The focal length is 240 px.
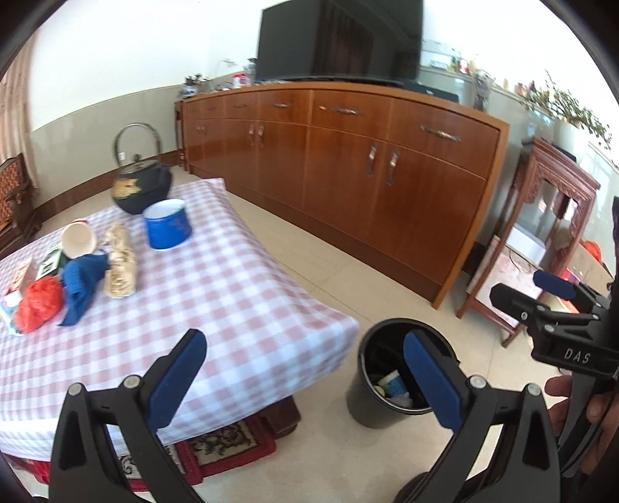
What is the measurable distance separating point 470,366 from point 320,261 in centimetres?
78.5

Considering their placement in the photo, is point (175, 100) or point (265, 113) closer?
point (265, 113)

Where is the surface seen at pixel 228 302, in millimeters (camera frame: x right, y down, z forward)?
(-81, 42, 248)

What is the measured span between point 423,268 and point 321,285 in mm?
423

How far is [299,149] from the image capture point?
1031 millimetres

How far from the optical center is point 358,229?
1009mm

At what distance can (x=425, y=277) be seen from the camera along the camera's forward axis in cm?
86.6

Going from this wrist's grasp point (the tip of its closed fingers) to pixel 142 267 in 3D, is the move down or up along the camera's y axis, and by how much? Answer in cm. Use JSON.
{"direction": "up", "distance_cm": 3.0}

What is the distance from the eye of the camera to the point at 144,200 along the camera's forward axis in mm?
383

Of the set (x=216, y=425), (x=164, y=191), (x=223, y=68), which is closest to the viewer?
(x=216, y=425)

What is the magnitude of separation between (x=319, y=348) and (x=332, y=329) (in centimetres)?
2.4

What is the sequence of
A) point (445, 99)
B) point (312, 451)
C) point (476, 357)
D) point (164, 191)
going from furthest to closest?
point (476, 357) → point (445, 99) → point (312, 451) → point (164, 191)

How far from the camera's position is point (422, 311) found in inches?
33.89

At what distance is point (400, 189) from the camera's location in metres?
0.79

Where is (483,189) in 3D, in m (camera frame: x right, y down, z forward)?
(0.580, -0.241, 0.568)

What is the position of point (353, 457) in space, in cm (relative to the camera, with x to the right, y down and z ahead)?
(13.0, 49.3, 44.1)

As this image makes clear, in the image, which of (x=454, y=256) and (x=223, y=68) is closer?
(x=454, y=256)

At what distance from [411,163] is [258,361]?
0.80 meters

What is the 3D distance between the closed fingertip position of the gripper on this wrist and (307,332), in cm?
10.0

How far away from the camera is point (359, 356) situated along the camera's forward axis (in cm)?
43.6

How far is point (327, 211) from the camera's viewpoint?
1.09 m

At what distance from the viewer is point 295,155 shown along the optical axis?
1.06m

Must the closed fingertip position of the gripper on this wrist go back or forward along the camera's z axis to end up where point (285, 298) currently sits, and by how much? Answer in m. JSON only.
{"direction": "forward", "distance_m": 0.128}

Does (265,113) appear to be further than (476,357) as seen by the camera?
Yes

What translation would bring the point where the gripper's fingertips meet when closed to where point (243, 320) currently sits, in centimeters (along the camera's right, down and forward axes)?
(-6.0, 2.3, 9.9)

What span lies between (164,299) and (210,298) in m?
0.06

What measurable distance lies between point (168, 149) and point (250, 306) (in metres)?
2.74
